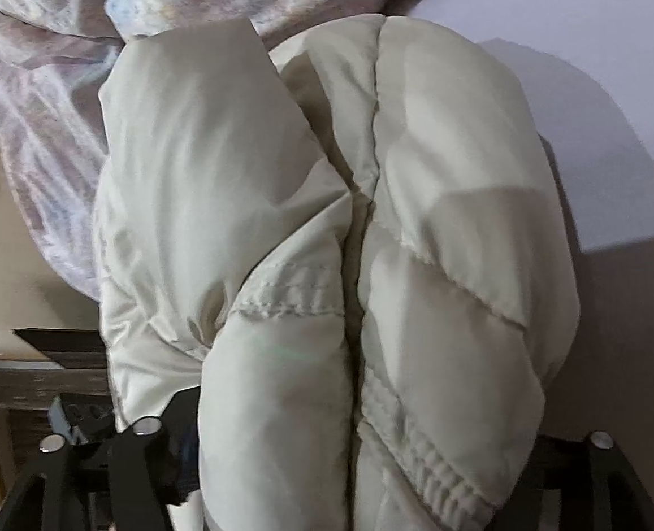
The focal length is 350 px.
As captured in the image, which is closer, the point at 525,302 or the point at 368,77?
the point at 525,302

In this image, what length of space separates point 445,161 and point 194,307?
7.4 centimetres

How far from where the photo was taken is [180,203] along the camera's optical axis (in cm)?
8.7

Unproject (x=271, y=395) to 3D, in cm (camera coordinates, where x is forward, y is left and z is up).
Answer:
(6.6, 1.1, -2.6)

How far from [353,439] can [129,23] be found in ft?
0.865

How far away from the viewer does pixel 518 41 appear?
10.2 cm

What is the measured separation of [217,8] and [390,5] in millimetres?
103

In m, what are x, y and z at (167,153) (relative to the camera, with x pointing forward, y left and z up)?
(0.085, 0.044, 0.031)

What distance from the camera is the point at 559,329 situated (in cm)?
6.9

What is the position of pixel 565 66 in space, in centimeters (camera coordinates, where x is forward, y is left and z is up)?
(8.8, -8.7, 7.3)

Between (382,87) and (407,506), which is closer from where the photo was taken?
(407,506)

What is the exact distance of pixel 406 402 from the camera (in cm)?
6.3

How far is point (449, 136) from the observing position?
76 millimetres

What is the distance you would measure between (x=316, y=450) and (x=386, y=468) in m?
0.015

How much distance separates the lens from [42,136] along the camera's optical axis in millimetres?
248

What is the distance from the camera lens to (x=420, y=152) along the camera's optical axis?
0.258 feet

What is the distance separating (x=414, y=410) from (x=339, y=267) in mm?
36

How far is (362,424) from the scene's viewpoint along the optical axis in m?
0.068

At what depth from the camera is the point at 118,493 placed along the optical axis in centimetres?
5.2

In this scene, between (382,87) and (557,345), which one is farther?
(382,87)

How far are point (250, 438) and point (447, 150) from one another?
0.077 meters
